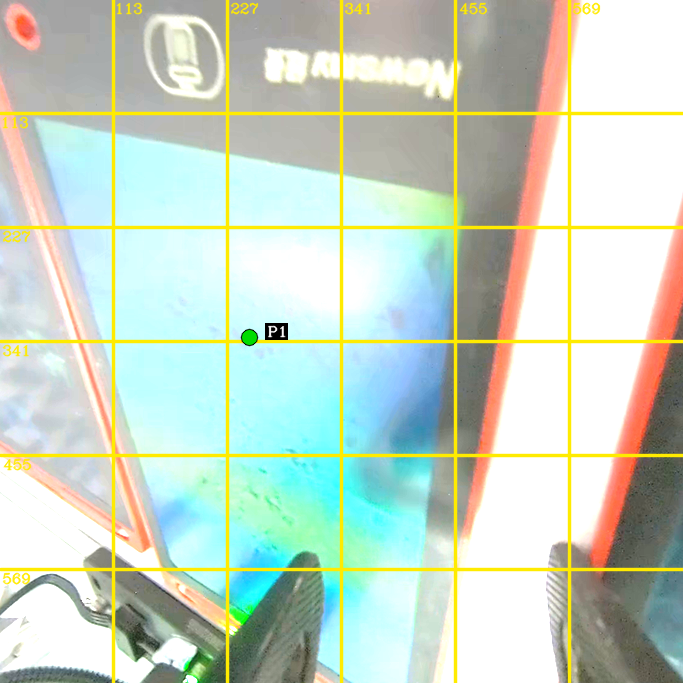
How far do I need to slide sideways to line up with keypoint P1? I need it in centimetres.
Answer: Left by 3.7 cm.
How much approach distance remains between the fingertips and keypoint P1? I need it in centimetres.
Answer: Approx. 3.0 cm.
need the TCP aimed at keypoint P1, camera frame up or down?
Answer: Up.
